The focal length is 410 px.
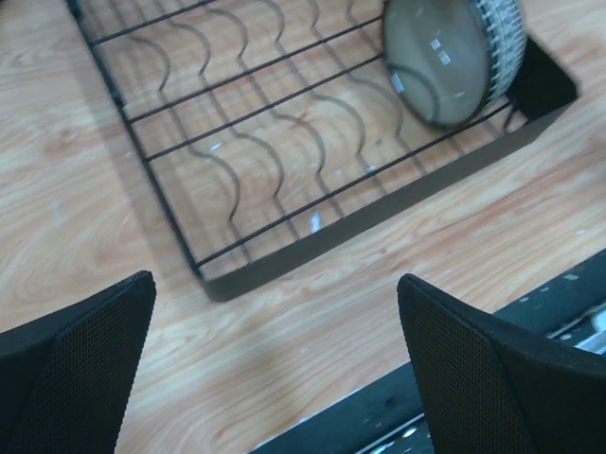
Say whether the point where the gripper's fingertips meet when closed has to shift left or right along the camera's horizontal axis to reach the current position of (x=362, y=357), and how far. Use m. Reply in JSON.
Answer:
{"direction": "right", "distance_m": 0.050}

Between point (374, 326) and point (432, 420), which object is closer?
point (432, 420)

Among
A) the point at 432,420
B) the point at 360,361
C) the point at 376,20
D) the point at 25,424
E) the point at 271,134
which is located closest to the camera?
the point at 25,424

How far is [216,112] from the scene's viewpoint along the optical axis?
0.340 metres

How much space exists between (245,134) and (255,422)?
215 mm

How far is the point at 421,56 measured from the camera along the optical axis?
13.11 inches

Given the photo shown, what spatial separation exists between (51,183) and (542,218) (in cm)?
38.1

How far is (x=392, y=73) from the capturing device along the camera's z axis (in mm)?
350

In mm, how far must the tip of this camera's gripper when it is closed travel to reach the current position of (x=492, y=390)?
82

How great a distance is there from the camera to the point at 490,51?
0.821 ft

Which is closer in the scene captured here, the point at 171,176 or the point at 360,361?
the point at 360,361

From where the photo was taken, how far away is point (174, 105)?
13.37 inches

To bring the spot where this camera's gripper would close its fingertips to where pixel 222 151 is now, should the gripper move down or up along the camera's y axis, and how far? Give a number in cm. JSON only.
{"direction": "up", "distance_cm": 8.1}

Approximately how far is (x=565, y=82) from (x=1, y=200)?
420 millimetres

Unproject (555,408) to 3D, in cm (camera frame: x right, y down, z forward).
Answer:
(4.0, 2.9, 6.7)

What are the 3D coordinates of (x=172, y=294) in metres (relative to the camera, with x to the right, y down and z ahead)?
(-0.092, 0.047, 0.280)

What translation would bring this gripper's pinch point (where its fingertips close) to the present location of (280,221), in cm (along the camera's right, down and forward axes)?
(-0.6, -2.4, 14.6)

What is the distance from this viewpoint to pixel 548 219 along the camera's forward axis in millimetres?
324

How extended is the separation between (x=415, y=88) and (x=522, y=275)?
0.168m

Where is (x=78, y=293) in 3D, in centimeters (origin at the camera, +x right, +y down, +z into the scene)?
(-15.8, 4.7, 27.5)

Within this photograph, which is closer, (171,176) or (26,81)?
(171,176)

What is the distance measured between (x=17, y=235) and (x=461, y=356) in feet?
1.030

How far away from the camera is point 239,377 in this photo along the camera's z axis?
263 mm

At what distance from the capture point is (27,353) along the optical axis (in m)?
0.072

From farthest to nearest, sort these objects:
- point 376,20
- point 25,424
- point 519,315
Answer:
point 376,20 > point 519,315 > point 25,424

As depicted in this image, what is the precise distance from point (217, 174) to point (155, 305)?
0.361ft

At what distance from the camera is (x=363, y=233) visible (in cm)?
31.0
